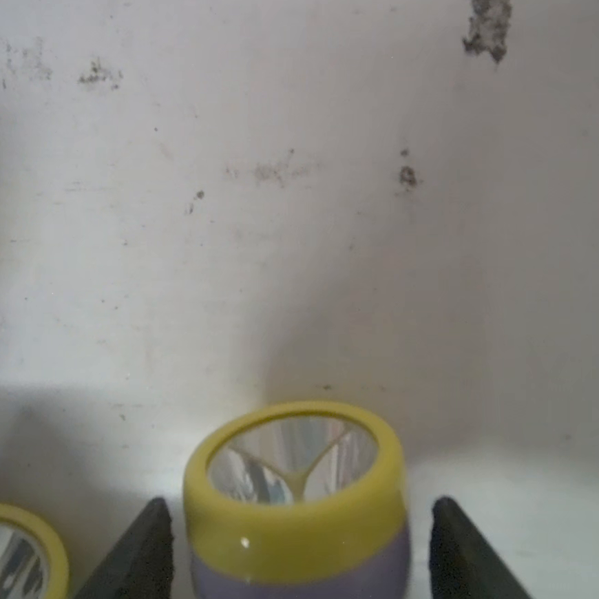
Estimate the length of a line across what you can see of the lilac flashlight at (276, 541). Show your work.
Real size ~ 4.1 cm
Edges: (188, 548), (409, 532)
Size in pixels = sqrt((409 - 188)**2 + (548 - 532)**2) = 222 px
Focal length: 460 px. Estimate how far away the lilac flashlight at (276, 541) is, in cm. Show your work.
Distance = focal length * real size / size in pixels = 460 * 4.1 / 222 = 8.5 cm
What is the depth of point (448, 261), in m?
0.11
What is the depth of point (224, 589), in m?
0.08
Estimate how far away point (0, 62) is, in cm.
12.5
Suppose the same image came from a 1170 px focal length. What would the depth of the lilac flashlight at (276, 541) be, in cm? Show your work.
Distance = focal length * real size / size in pixels = 1170 * 4.1 / 222 = 21.6 cm
